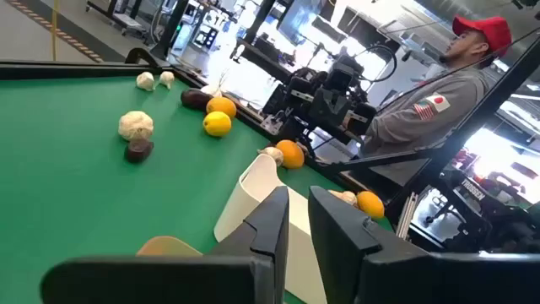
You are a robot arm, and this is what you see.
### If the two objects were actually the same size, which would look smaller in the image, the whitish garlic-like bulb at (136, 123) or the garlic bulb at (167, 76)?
the garlic bulb

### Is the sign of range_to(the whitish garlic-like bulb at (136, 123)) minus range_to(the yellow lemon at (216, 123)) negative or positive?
negative

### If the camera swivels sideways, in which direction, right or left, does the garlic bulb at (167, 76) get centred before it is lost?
left

